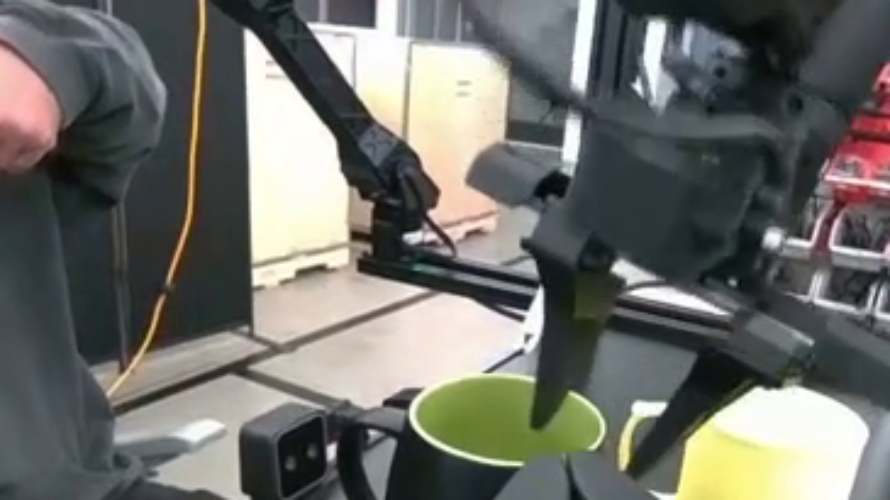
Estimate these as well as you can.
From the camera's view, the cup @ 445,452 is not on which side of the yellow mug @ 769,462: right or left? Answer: right
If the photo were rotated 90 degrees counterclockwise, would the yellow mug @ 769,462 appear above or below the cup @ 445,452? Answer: above
